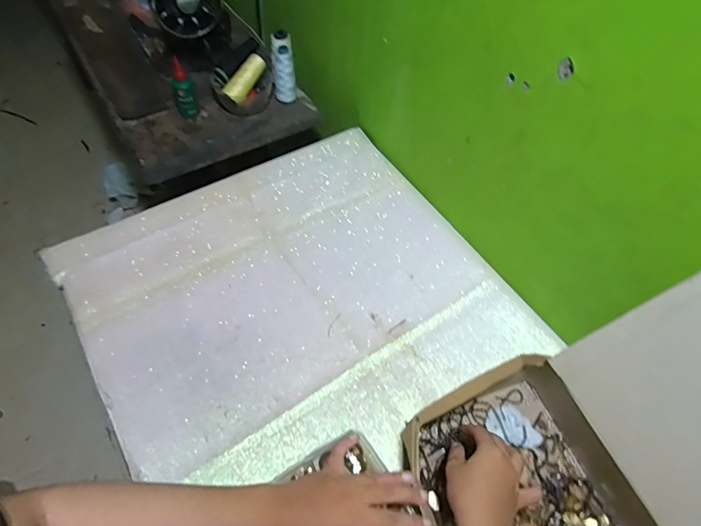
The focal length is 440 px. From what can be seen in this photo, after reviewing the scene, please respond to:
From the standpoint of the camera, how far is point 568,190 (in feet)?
1.791

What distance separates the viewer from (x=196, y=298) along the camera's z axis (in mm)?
677

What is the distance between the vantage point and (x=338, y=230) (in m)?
0.765

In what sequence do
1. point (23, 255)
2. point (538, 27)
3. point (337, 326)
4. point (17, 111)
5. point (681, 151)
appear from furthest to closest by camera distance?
point (17, 111), point (23, 255), point (337, 326), point (538, 27), point (681, 151)

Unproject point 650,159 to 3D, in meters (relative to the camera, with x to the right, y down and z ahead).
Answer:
(0.312, -0.107, 0.453)

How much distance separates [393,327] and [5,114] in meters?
2.095

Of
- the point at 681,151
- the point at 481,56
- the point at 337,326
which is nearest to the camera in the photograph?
the point at 681,151

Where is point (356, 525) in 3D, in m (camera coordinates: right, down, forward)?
(0.005, 0.246, 0.410)

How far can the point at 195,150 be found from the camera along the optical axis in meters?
0.848

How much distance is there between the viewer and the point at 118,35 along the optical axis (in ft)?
3.516

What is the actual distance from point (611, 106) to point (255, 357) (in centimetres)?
53.5

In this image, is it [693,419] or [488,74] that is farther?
[488,74]

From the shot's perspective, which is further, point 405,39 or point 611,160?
point 405,39

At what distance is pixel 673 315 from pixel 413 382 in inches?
12.57

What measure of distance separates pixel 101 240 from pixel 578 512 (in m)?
0.770

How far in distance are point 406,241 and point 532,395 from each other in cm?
31.0

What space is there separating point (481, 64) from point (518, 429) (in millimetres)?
477

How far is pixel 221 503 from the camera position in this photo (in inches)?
15.52

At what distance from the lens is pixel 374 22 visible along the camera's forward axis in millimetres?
724

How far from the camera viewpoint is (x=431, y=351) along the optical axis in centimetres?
64.6

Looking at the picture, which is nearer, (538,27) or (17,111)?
(538,27)

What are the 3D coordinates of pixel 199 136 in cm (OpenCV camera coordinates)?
(-30.1, -25.3, 86.8)

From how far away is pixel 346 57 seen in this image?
2.739ft
